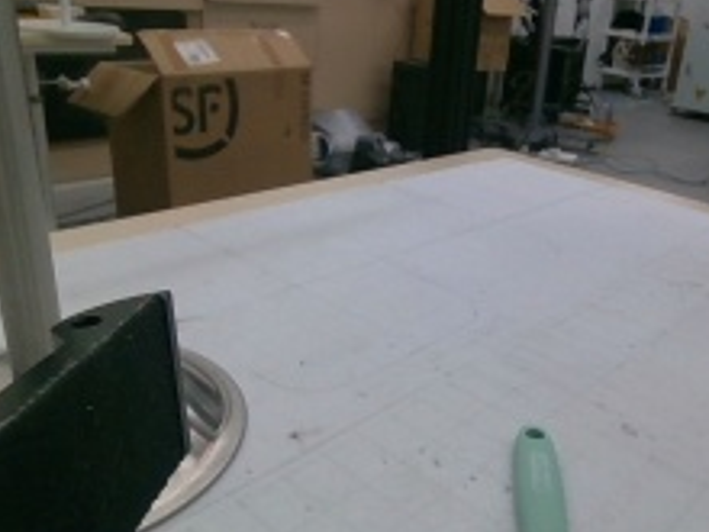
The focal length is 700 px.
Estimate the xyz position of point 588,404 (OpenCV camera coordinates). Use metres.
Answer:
(0.111, 0.066, 0.318)

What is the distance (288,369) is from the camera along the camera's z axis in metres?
0.34

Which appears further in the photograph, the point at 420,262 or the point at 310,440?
the point at 420,262

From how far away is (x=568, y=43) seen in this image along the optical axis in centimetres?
426.1

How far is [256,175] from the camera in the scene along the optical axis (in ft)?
7.15

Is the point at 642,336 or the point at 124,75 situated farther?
the point at 124,75

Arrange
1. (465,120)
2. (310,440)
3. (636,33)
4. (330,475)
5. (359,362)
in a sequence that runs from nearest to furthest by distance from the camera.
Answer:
1. (330,475)
2. (310,440)
3. (359,362)
4. (465,120)
5. (636,33)

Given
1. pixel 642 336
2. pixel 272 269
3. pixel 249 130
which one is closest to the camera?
pixel 642 336

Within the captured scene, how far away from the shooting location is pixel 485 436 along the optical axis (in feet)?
0.96

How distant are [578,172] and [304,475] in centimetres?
58.6

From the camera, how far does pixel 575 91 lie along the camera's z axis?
4.37 metres

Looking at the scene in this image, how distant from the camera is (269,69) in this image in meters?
2.10

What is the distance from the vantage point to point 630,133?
4386 mm

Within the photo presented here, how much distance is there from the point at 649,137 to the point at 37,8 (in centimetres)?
368.1

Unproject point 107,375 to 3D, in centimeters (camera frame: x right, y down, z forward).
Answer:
(-2.6, 1.2, 7.8)

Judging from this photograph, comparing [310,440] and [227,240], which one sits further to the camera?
[227,240]

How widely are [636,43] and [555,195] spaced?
5.16 meters

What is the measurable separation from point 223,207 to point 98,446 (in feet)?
1.65

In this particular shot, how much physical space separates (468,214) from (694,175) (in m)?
3.34

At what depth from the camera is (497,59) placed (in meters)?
3.44

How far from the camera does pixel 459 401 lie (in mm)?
320

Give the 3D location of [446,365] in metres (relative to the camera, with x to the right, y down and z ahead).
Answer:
(0.047, 0.050, 0.349)
